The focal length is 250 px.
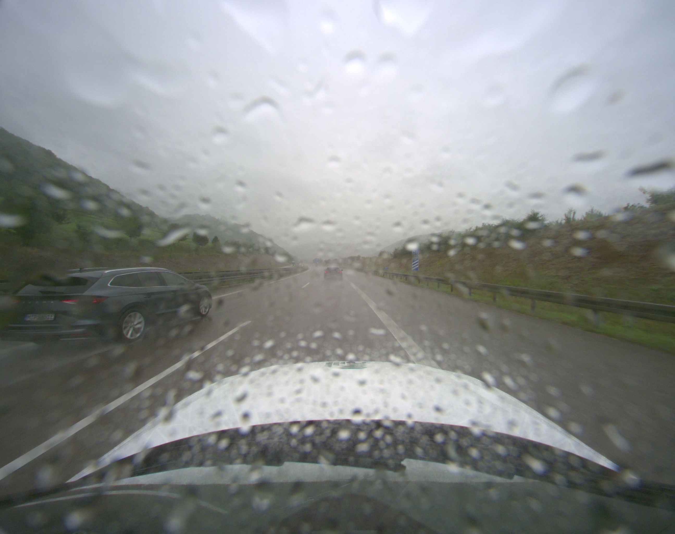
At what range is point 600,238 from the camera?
542 inches

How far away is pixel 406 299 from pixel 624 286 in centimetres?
1661

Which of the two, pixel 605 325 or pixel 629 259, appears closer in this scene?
pixel 605 325

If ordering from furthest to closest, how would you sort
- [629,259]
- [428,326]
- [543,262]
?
[428,326] > [543,262] > [629,259]

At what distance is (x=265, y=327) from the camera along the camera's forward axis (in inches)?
253

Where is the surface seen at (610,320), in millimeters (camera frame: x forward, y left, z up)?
(7624, -8091, -1643)

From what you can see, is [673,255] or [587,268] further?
[587,268]

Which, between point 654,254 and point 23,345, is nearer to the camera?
point 23,345

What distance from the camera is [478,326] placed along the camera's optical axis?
19.8 feet

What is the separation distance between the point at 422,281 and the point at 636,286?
53.5ft

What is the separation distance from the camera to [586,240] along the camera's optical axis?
14.4 metres

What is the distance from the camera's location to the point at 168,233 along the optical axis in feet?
207

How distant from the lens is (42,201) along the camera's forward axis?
3094cm

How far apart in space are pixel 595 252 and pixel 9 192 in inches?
2107

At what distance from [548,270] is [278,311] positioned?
14.1 metres

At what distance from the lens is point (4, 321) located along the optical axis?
3.31 metres

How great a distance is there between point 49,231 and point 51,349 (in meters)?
42.5

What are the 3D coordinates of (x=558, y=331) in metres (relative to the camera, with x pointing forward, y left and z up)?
(5.57, -4.77, -1.42)

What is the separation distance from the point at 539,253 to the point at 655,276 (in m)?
8.30

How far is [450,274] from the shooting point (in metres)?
22.9

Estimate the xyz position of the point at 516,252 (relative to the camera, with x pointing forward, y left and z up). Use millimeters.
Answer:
(19028, -13157, 940)

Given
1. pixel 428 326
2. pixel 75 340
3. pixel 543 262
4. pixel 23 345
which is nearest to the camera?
pixel 23 345

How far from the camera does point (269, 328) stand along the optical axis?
6.25 meters
